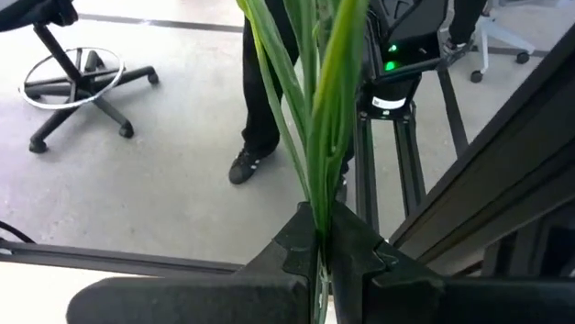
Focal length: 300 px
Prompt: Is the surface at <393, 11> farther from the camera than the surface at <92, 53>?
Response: no

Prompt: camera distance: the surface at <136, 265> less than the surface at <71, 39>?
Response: yes

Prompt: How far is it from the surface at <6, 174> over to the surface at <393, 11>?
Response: ~1.74m

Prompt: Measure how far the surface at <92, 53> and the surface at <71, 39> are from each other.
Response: ~0.39m

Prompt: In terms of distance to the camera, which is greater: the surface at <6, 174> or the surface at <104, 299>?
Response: the surface at <6, 174>

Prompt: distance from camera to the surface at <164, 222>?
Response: ~1.24m

